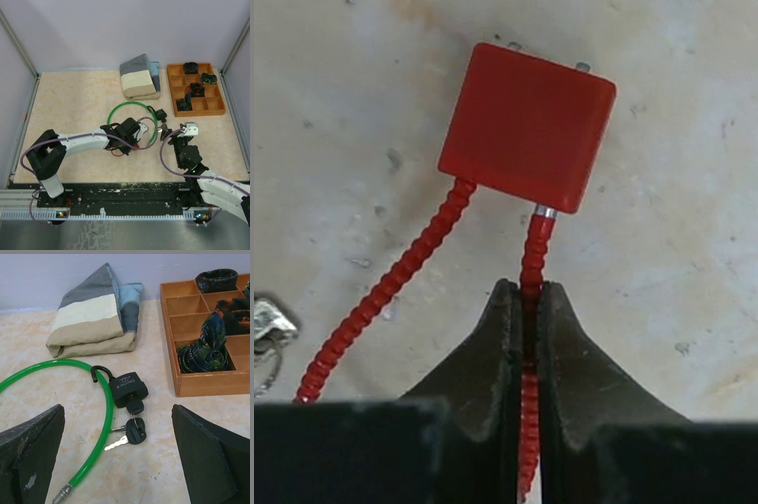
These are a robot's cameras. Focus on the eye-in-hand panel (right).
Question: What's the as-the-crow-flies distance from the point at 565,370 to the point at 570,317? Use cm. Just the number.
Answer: 2.7

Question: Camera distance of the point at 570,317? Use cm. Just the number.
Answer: 11.9

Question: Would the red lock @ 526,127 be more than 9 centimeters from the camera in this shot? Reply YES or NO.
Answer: YES

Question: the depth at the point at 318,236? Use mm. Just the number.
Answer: 167

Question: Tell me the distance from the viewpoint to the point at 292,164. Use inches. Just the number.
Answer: 6.2

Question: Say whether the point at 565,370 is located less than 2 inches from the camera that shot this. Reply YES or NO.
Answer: NO

